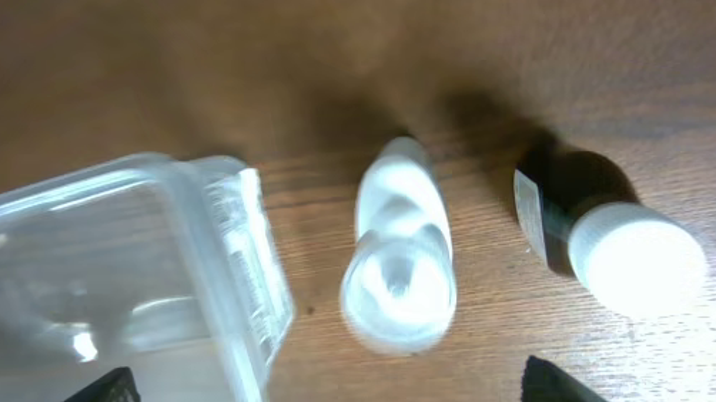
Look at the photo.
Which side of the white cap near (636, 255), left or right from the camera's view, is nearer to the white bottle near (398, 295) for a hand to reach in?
Left
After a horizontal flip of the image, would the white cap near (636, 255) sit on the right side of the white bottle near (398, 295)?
No
